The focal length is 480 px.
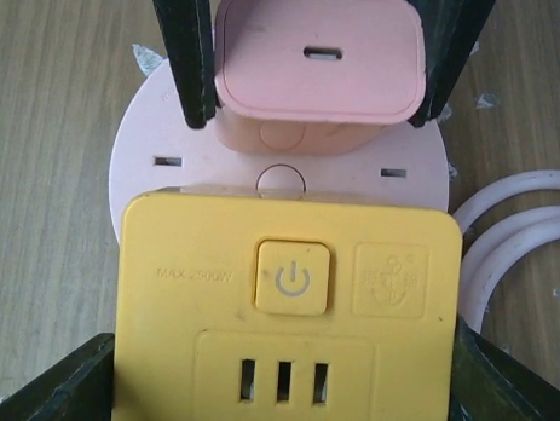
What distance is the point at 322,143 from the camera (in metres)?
0.11

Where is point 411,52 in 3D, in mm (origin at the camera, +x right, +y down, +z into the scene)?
(26, -31, 93)

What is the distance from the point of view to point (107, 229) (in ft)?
0.59

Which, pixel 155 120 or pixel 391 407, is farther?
pixel 155 120

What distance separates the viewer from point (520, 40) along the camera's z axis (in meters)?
0.19

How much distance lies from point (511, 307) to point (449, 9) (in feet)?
0.40

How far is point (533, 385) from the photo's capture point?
72mm

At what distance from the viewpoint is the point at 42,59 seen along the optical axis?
0.20m

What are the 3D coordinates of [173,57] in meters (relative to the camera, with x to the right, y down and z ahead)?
(-0.019, -0.028, 0.084)

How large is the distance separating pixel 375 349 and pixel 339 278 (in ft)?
0.04

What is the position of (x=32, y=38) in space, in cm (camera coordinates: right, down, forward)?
(-10.6, -7.4, 19.8)

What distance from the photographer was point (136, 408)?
8.2 cm

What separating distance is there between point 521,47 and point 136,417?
194mm

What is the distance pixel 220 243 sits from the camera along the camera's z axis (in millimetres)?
82

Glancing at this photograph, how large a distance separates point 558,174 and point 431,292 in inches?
4.86

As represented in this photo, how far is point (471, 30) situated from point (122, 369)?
0.09 meters

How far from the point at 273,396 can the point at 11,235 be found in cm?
14.2

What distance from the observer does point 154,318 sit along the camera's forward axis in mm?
82

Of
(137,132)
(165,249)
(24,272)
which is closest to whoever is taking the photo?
(165,249)

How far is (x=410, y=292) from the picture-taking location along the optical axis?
83mm

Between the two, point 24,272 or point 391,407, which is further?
point 24,272

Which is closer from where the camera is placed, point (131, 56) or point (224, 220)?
point (224, 220)

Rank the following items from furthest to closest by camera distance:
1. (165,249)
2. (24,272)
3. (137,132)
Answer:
(24,272) → (137,132) → (165,249)
